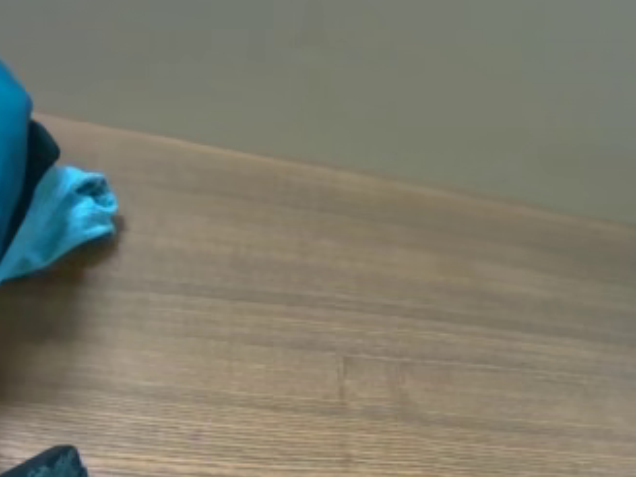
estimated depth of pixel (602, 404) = 39.2cm
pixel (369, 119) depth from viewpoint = 60.3cm
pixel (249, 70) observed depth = 58.1cm
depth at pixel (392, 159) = 62.7cm
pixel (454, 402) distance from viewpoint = 36.8cm
